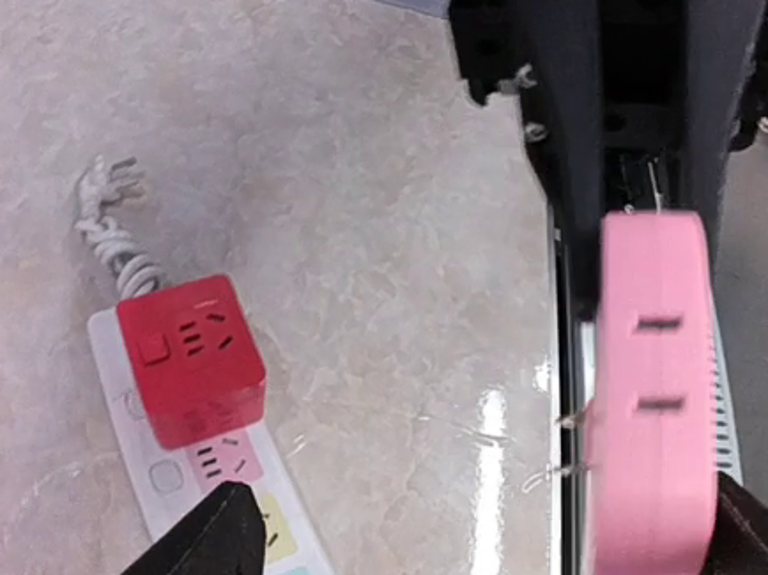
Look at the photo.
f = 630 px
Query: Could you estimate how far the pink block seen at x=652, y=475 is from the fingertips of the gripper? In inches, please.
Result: 1.3
